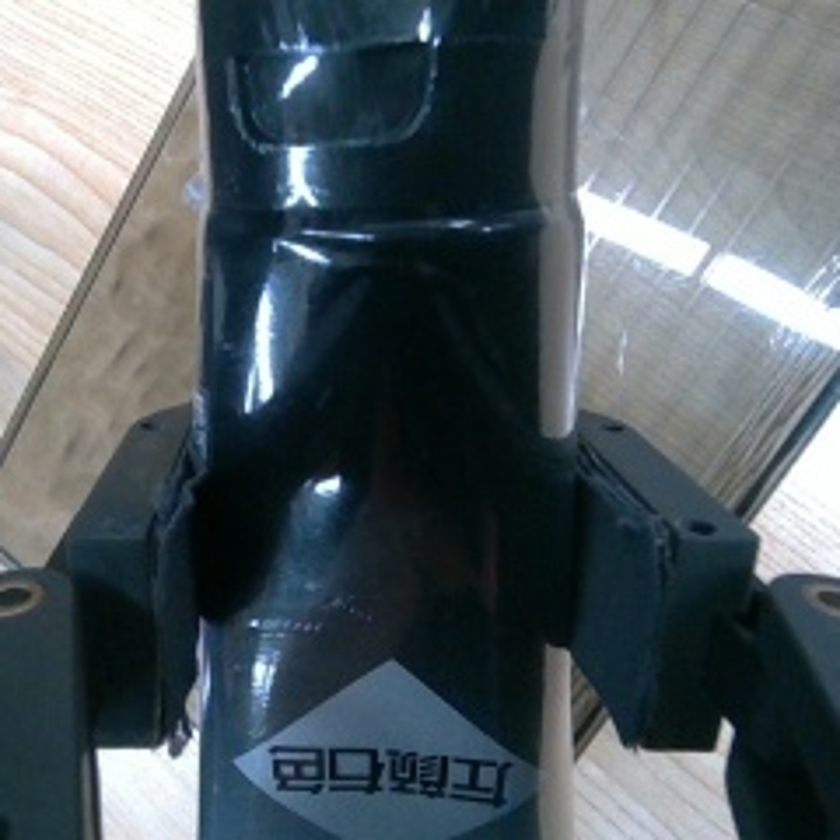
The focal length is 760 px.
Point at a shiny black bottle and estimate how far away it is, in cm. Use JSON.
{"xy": [386, 404], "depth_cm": 7.5}
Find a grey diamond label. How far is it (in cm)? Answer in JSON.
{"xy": [386, 768], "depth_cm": 8.1}
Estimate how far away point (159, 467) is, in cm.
8.4
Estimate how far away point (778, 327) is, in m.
0.198
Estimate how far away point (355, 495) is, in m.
0.077
